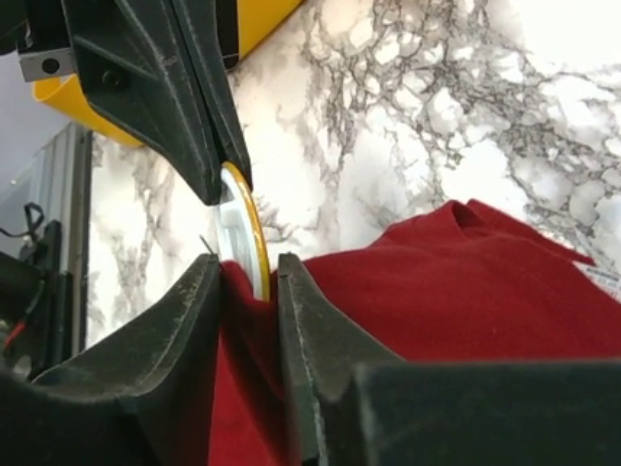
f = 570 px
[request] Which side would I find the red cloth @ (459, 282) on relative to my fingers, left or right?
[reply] right
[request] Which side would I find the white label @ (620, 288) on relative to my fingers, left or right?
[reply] right
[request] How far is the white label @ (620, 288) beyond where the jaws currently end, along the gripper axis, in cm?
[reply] 4.9 cm
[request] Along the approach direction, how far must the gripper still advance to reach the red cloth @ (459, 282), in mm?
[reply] 72 mm
